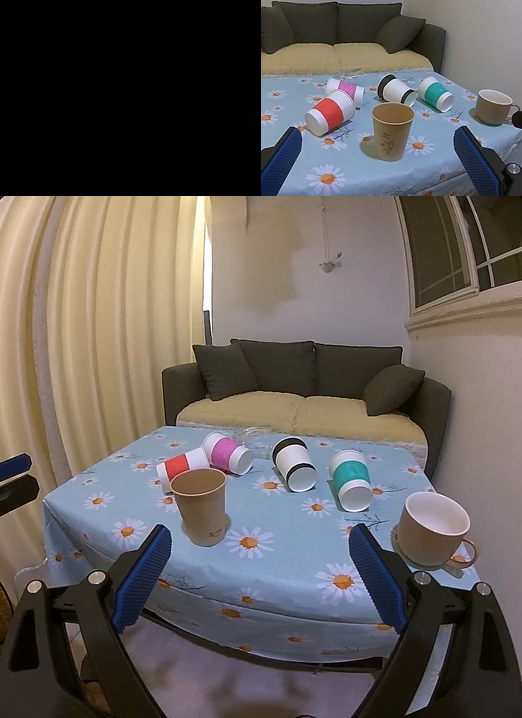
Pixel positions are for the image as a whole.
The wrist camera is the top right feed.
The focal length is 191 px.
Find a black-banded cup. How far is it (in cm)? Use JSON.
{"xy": [396, 89], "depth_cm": 50.0}
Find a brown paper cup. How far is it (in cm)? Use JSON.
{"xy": [392, 136], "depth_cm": 28.6}
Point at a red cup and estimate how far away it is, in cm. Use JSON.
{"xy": [331, 112], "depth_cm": 36.4}
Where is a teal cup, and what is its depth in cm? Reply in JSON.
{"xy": [435, 97], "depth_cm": 49.2}
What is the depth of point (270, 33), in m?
1.035
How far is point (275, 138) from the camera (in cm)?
33.3
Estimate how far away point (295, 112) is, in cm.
43.7
